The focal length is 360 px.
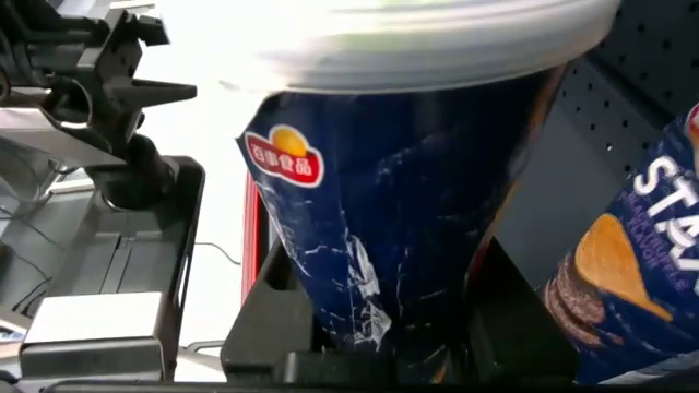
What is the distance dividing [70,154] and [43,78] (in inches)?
3.33

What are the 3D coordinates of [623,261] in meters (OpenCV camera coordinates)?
(0.117, 0.028, 0.150)

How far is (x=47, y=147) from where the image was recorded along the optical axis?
1.217 feet

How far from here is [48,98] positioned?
347 millimetres

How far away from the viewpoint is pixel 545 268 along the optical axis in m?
0.250

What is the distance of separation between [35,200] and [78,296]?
1.423 metres

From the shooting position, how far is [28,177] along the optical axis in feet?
4.807

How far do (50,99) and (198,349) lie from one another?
31.34 inches

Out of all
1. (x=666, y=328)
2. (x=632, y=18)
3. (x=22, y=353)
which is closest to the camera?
(x=666, y=328)

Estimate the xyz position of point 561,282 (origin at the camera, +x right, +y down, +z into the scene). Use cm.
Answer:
(11.6, 4.7, 19.1)

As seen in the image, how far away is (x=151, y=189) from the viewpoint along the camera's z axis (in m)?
0.462

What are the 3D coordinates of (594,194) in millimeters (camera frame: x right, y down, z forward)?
(197, 0, 283)

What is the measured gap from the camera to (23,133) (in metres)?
0.358

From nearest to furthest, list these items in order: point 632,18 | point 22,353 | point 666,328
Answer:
point 666,328
point 632,18
point 22,353

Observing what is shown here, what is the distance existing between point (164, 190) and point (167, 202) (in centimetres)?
1.7

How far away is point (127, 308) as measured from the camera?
0.403 m

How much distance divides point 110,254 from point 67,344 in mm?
106

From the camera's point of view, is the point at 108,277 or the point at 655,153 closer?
the point at 655,153

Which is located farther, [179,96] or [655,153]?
[179,96]

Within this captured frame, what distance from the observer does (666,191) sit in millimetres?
135

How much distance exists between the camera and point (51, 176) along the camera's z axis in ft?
5.065

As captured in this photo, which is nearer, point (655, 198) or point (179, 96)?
point (655, 198)

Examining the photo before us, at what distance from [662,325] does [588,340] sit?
0.044m
